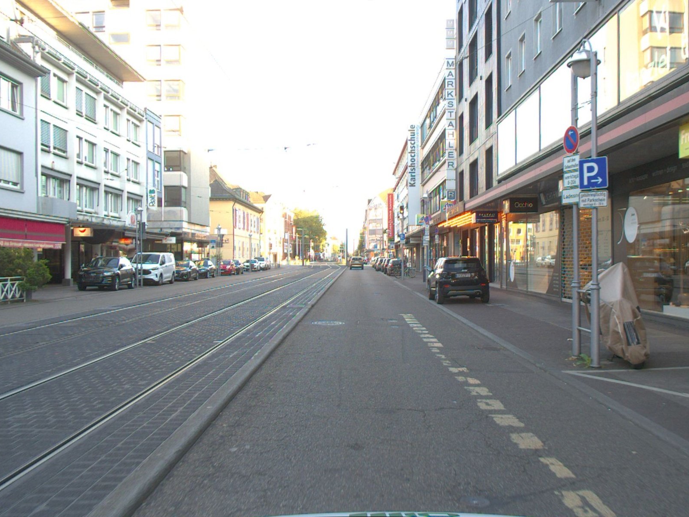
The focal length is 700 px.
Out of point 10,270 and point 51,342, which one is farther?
point 10,270

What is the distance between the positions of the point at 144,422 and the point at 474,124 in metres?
36.0

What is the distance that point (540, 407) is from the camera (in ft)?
23.8

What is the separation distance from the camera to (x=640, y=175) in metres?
16.3

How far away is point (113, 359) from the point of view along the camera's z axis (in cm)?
1022

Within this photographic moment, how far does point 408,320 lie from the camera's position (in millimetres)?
17304

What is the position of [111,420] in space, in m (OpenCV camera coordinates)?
(-2.11, 1.40, 6.37)

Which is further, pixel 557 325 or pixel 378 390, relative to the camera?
pixel 557 325

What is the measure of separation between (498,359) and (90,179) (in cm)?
3857

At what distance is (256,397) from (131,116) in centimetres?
4824

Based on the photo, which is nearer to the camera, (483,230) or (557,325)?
(557,325)

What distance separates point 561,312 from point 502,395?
11567 millimetres

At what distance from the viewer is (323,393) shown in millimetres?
7885

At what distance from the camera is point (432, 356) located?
437 inches

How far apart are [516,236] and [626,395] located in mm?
23984

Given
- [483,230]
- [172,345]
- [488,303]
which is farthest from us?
[483,230]

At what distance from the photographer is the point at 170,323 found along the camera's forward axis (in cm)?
1553

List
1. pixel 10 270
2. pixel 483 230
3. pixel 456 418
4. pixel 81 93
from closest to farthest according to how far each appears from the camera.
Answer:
pixel 456 418
pixel 10 270
pixel 483 230
pixel 81 93

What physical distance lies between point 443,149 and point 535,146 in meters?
27.6

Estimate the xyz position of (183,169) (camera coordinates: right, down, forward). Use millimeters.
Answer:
(-15775, -8282, 68673)

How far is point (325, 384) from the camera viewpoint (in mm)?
8424

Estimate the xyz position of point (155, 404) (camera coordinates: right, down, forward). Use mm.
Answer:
(-1878, 1387, 7001)

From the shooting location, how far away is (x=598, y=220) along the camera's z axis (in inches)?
760
